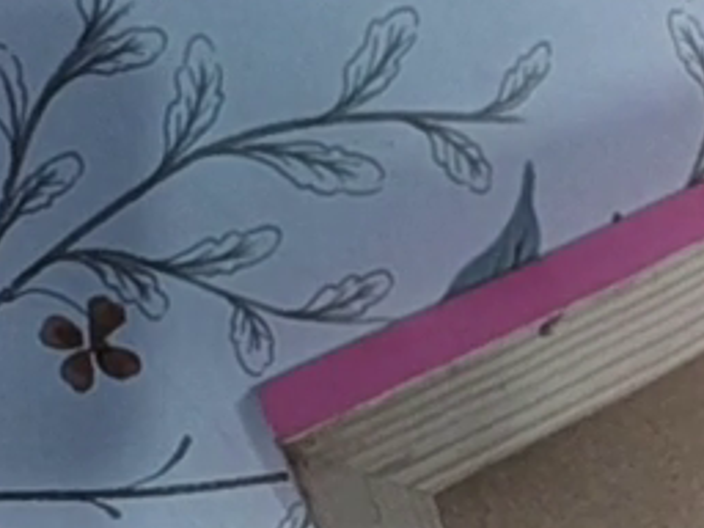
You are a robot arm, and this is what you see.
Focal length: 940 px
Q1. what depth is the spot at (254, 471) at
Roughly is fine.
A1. Around 5 in.

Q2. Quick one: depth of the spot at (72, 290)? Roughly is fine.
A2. Around 4 in.

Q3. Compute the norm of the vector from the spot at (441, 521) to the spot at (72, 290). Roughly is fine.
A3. Around 2 in.

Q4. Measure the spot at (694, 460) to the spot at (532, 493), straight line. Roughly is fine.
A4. Around 1 in.

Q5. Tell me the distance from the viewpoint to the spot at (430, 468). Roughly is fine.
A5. Around 4 in.

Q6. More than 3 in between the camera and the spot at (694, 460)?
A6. Yep.

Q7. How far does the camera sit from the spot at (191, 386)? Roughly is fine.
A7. Around 5 in.

